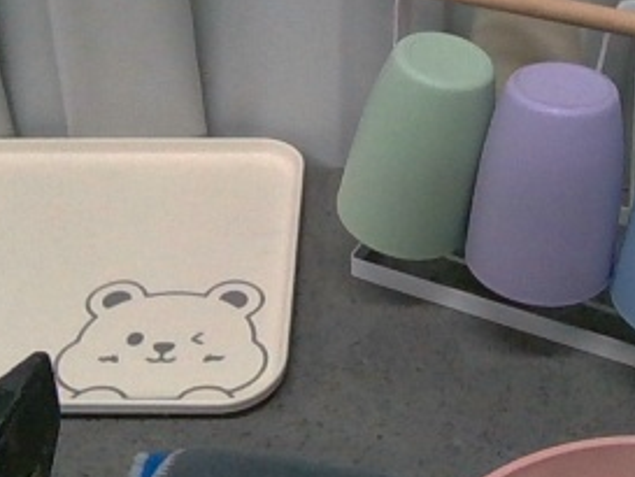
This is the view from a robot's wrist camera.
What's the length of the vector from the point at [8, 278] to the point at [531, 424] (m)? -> 0.328 m
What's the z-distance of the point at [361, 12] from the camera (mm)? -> 612 mm
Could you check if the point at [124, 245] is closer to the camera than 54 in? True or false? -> true
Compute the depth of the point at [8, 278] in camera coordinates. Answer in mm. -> 585 mm
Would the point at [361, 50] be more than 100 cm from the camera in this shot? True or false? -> false
